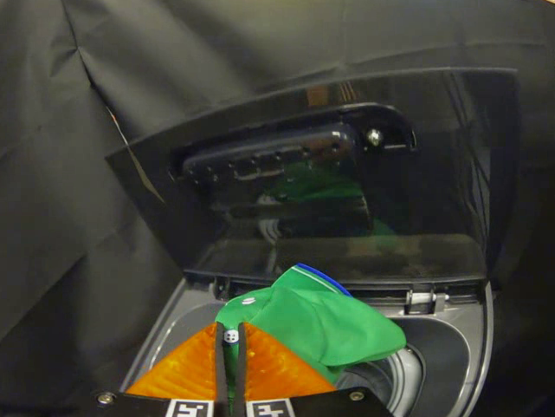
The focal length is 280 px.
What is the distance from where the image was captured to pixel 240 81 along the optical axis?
60.2 cm

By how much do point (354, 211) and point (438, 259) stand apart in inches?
4.04

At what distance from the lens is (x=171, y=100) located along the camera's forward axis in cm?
60.9

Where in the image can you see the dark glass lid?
(333, 178)

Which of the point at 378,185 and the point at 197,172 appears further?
the point at 197,172

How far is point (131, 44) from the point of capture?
510 millimetres

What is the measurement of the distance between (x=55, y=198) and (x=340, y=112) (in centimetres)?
62.9

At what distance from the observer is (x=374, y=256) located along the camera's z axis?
24.7 cm

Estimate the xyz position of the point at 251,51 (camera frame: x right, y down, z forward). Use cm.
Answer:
(-4.6, -41.2, 55.7)

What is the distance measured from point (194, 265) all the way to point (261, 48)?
0.552 metres

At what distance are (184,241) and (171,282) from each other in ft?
1.768

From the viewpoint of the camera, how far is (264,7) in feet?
1.611

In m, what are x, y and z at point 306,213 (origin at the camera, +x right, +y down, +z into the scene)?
(0.024, 0.005, 0.234)

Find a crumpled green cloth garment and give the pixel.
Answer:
(319, 320)

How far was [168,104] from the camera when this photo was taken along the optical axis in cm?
61.4

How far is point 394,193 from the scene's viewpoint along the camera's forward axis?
0.197 metres

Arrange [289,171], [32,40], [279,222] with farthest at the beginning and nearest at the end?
1. [32,40]
2. [279,222]
3. [289,171]

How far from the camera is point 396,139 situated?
16.6 centimetres

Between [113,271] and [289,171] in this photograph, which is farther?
[113,271]
